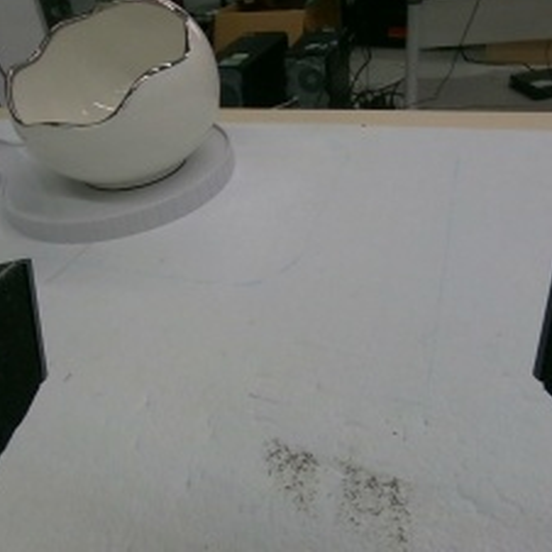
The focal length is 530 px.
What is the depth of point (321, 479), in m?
0.18
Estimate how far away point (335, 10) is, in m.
2.45
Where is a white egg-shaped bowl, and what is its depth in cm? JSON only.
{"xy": [89, 86], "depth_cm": 37.9}
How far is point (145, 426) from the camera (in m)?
0.21
